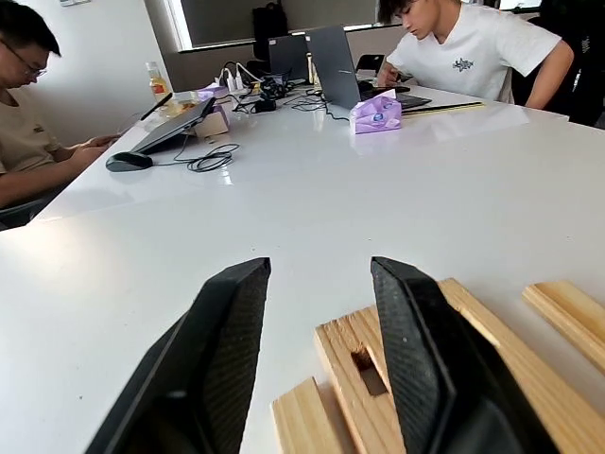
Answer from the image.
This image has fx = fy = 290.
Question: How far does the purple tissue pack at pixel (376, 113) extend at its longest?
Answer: Looks like 12.5 centimetres.

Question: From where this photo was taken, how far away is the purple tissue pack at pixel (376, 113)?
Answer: Roughly 70.3 centimetres.

